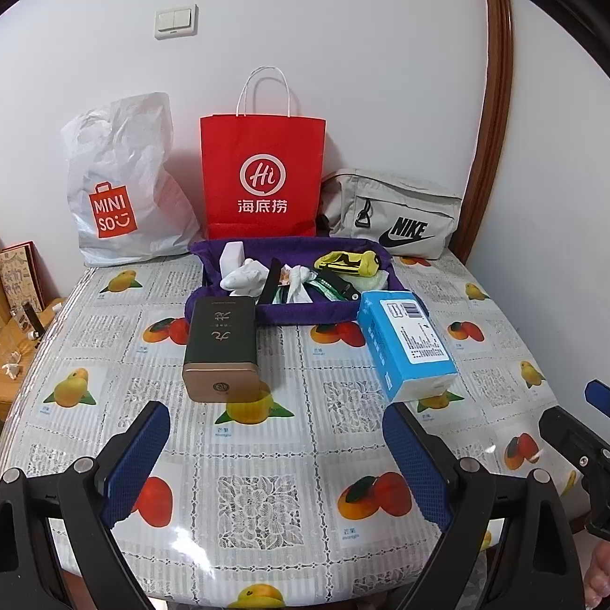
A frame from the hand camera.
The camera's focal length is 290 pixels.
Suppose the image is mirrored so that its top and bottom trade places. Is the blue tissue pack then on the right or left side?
right
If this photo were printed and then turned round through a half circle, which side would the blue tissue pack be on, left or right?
left
